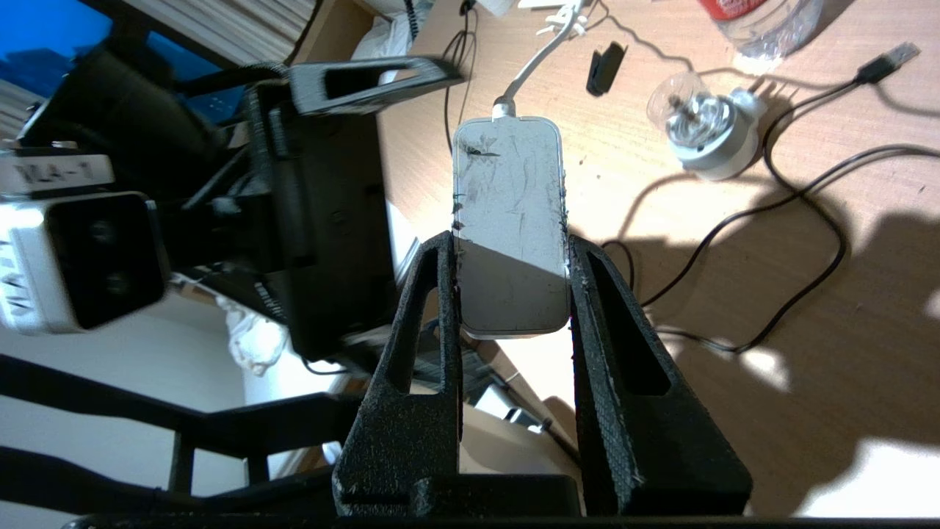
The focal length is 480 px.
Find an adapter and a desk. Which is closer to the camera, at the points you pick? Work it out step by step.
Adapter: pixel (512, 221), depth ≈ 11.3 cm
Desk: pixel (808, 352), depth ≈ 30.0 cm
Compare the depths: 11.3 < 30.0
Answer: adapter
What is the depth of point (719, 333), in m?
0.35
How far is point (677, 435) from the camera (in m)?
0.07
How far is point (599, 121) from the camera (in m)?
0.56
